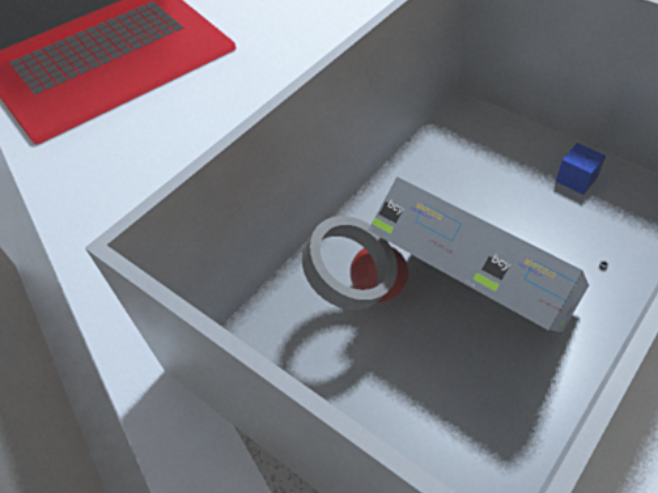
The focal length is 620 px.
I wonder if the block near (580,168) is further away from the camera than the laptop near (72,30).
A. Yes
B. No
B.
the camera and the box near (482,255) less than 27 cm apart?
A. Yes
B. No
B.
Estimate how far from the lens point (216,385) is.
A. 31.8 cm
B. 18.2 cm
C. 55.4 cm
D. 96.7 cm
C.
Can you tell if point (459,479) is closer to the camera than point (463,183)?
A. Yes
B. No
A.
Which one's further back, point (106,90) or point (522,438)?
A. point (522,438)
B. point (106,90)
B.
